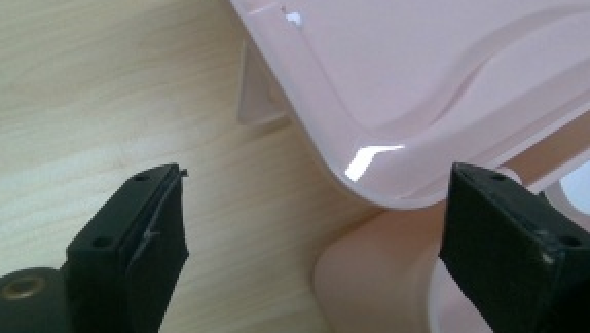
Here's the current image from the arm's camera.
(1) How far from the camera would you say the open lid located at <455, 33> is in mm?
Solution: 179
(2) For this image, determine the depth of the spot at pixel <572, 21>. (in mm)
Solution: 188
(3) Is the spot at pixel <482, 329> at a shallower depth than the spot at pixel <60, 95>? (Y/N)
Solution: N
